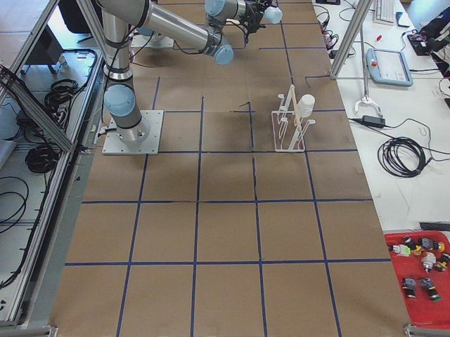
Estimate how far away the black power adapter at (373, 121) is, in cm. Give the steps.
Edge pixels: (362, 119), (384, 123)
Physical span ≈ 11.2 cm
Span in the image = √((384 - 362)² + (123 - 119)²) = 22 px
Focal length ≈ 260 px
Depth = focal length × physical span / span in the image = 260 × 11.2 / 22 = 132.4 cm
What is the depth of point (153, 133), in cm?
121.8
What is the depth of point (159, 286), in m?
0.91
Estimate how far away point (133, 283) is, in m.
0.91
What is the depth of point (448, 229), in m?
1.05
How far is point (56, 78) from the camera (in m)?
2.34
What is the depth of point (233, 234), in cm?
99.8
